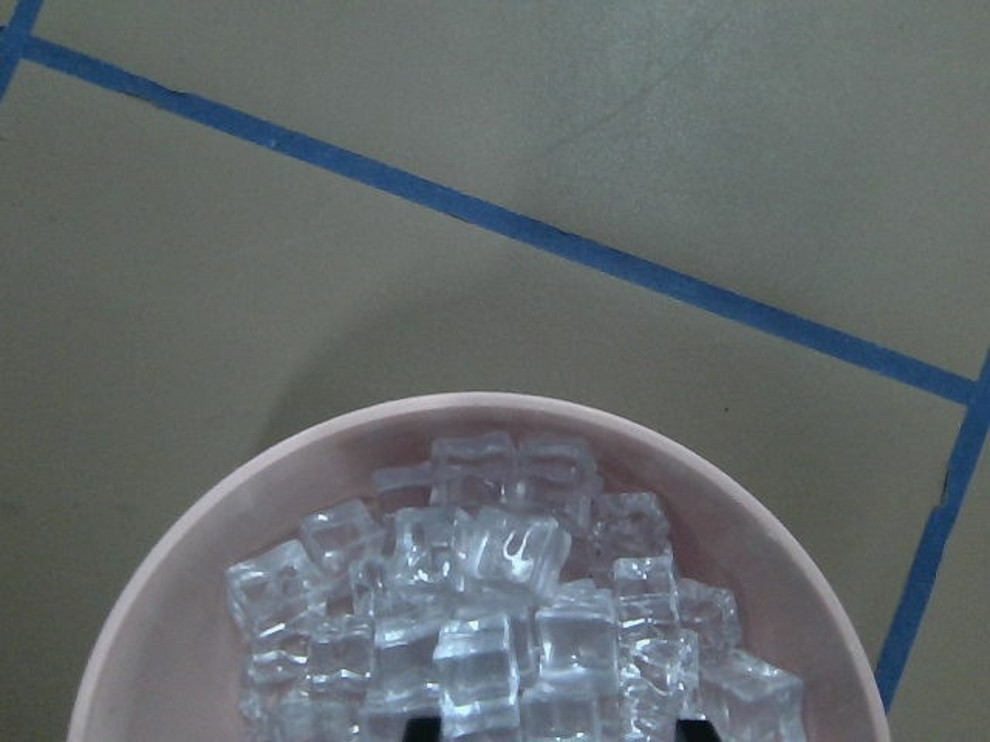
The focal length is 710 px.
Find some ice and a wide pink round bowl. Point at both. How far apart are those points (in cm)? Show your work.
Ice: at (751, 699), depth: about 20.3 cm
Wide pink round bowl: at (160, 680), depth: about 20.1 cm
Difference in the image plane: about 16.7 cm
Depth difference = 20.3 - 20.1 = 0.2 cm
Straight-line distance = sqrt(difference in the image plane^2 + depth difference^2) = sqrt(16.7^2 + 0.2^2) = 16.7 cm
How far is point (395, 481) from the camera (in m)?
0.224
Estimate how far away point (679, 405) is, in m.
0.274
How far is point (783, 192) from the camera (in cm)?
27.7
